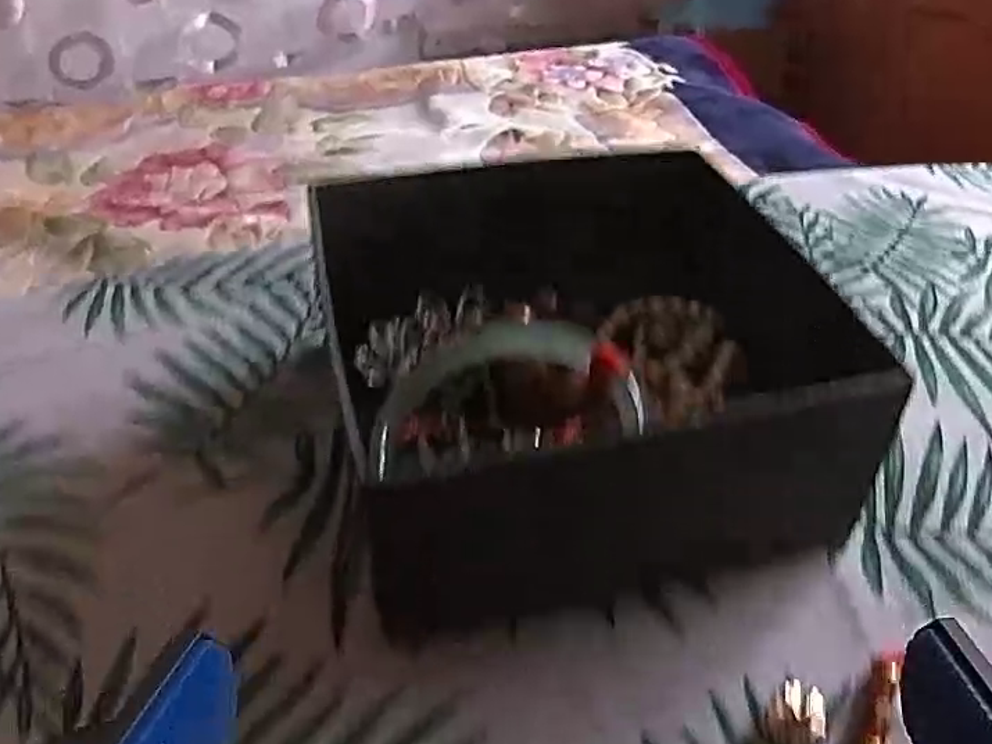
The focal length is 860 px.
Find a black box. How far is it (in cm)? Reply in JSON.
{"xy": [568, 526], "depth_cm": 17.8}
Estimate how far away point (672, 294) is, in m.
0.288
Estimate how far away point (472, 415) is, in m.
0.229
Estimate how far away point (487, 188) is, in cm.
25.8
